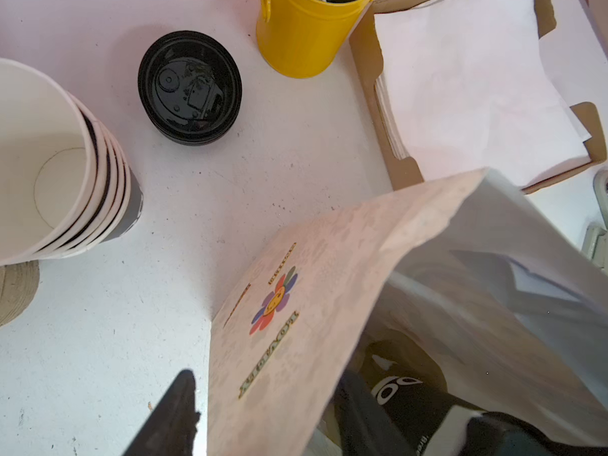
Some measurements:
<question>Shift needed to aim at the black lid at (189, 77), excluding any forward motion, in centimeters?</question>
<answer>You'd go 7.2cm to the left and 4.3cm up.</answer>
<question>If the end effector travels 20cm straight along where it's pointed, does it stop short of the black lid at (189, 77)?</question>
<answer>Yes</answer>
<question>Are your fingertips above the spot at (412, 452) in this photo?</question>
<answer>Yes.</answer>
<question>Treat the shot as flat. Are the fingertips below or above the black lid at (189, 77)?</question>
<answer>In the shot, the fingertips are below the black lid at (189, 77).</answer>
